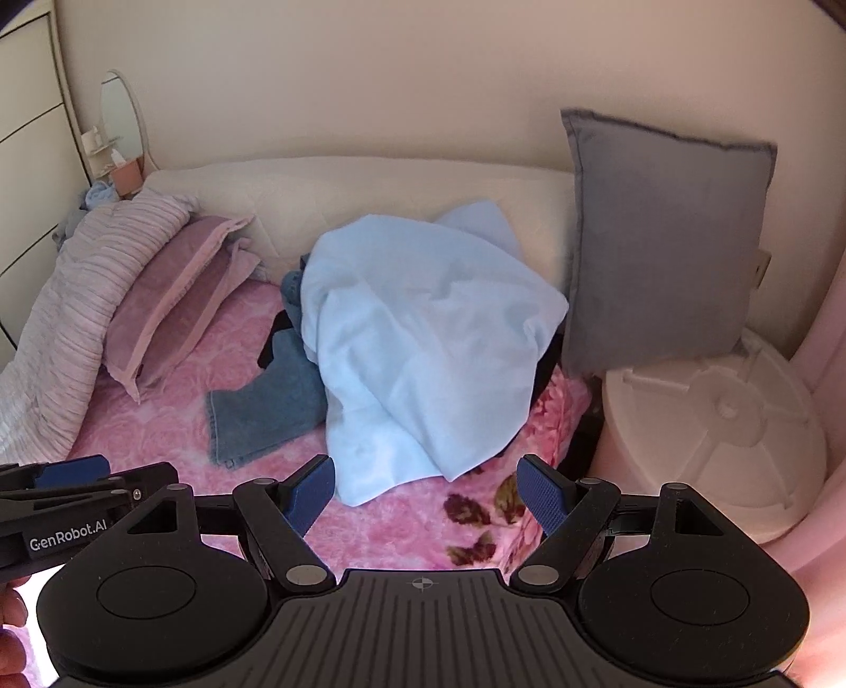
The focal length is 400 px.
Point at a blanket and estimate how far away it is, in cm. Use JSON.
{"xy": [430, 328], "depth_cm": 49.4}
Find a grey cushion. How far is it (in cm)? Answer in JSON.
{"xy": [671, 211], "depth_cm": 45.3}
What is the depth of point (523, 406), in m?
0.480
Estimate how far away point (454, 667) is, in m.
0.040
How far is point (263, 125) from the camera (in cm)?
84.5
